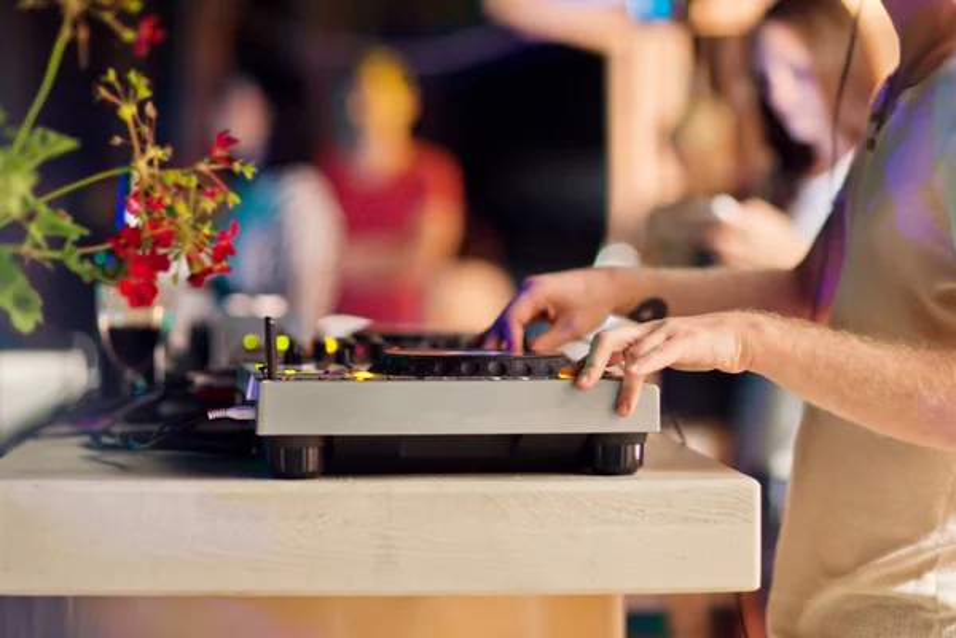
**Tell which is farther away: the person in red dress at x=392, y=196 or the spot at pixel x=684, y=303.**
the person in red dress at x=392, y=196

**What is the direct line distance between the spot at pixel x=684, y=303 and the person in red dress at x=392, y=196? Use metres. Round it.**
approximately 2.8 meters

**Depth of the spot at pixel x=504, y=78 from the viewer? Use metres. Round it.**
approximately 5.0 meters

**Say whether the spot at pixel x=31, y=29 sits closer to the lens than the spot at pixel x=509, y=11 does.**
yep

